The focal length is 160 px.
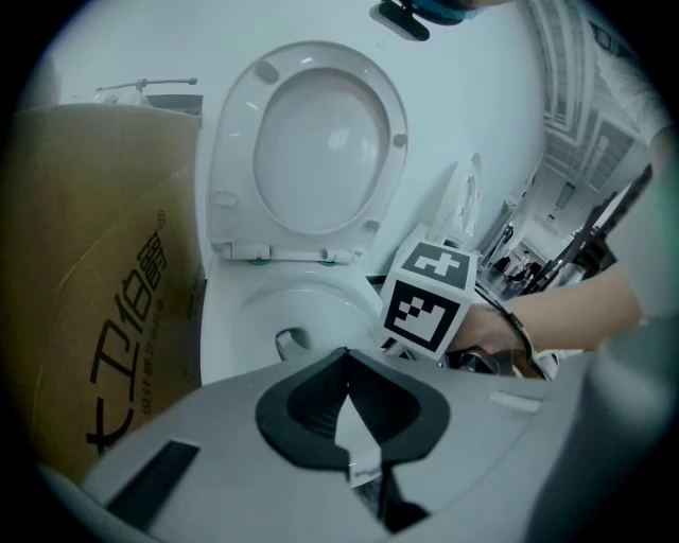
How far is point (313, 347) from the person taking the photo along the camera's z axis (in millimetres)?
417

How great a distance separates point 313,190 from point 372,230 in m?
0.174

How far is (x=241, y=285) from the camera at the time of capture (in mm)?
266

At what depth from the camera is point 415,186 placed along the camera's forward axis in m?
0.684

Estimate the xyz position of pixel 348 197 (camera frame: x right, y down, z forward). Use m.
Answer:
(0.012, -0.151, 0.316)

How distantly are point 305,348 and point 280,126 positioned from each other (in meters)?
0.522

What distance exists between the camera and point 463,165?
60.7cm

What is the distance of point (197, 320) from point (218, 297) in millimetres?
323

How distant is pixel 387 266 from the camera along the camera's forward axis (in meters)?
1.036

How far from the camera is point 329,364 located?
85mm

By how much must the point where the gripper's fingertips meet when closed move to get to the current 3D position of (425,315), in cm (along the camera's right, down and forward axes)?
(6.0, -1.7, 0.9)

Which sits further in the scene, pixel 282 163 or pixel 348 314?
pixel 348 314

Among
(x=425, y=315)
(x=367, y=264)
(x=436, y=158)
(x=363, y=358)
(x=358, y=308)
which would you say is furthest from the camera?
(x=367, y=264)

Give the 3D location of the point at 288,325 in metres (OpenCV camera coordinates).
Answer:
(-0.150, 0.150, 0.414)

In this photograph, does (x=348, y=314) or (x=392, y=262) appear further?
(x=392, y=262)

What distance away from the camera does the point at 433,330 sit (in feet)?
0.387

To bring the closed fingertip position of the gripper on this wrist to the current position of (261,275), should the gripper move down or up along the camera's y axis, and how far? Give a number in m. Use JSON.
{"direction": "up", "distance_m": 0.044}

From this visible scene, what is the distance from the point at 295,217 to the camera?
296 millimetres

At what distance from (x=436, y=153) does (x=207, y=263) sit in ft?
3.616

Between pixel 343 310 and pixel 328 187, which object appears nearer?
pixel 328 187

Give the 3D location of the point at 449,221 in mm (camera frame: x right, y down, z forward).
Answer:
(493, -229, 645)

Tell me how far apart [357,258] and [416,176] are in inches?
21.95

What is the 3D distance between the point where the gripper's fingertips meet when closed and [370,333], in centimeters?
27.9

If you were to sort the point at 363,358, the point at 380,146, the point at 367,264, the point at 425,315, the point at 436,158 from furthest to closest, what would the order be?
the point at 367,264 > the point at 436,158 > the point at 380,146 > the point at 425,315 > the point at 363,358

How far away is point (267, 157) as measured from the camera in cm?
21.1

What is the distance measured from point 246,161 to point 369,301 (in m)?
0.359

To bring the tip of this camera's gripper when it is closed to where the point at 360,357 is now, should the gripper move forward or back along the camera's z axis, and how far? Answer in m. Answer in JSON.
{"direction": "back", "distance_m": 0.018}
